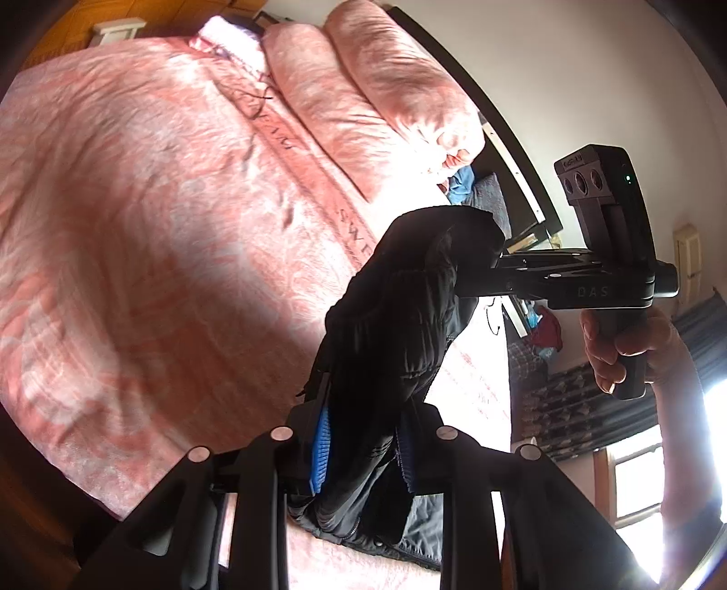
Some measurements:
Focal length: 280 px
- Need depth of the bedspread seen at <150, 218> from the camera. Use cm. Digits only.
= 24.6
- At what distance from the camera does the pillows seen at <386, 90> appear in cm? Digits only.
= 50.5
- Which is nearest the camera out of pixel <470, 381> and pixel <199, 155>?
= pixel <199, 155>
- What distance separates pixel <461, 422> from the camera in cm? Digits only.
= 59.0
